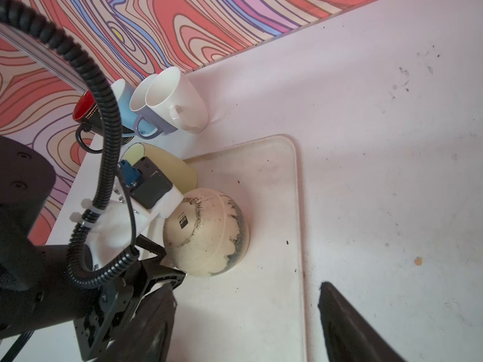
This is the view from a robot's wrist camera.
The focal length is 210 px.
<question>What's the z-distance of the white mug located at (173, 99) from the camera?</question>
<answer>13.4 in</answer>
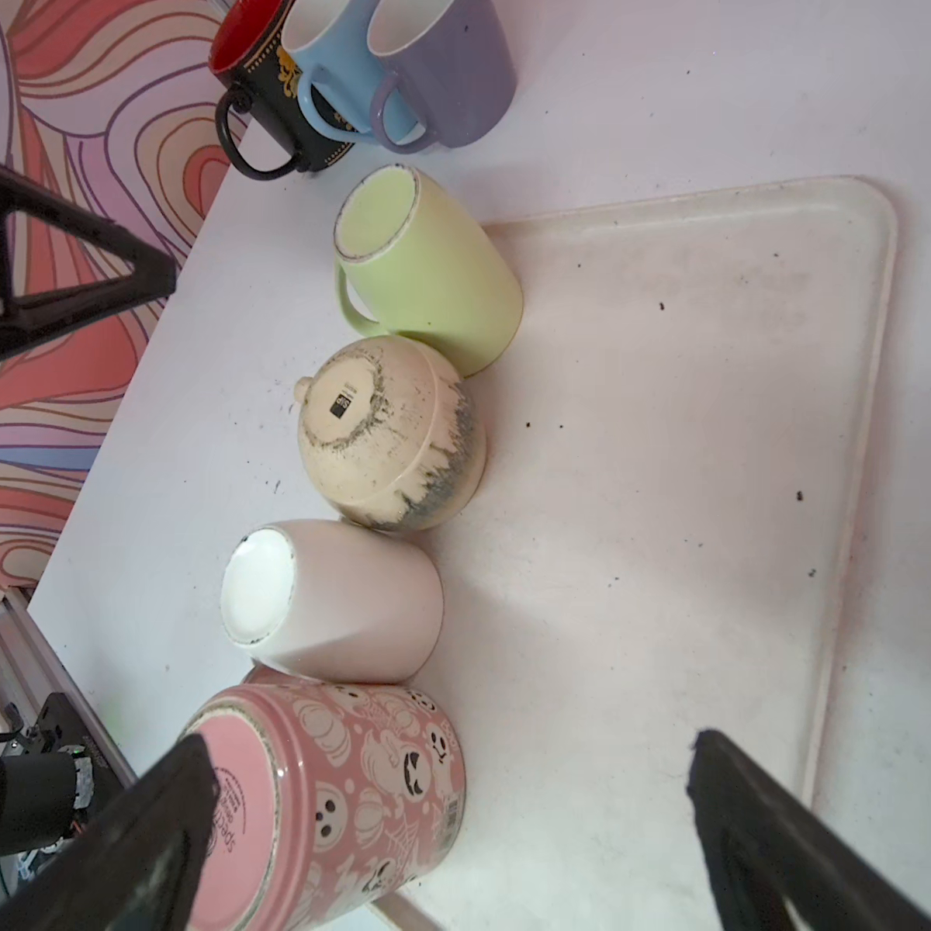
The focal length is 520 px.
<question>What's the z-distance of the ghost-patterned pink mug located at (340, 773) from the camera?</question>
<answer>7.7 in</answer>
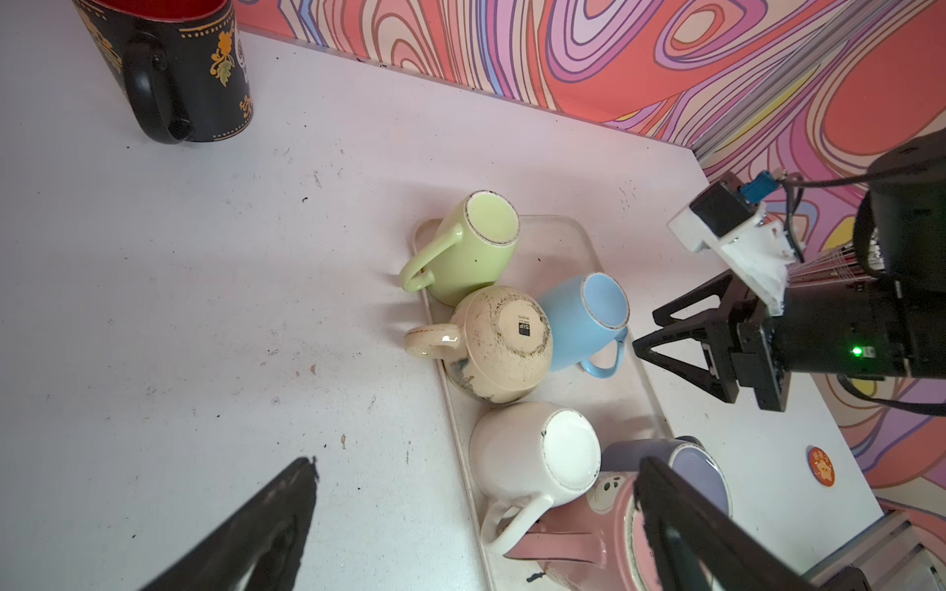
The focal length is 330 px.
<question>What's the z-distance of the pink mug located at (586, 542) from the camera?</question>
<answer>8.9 in</answer>
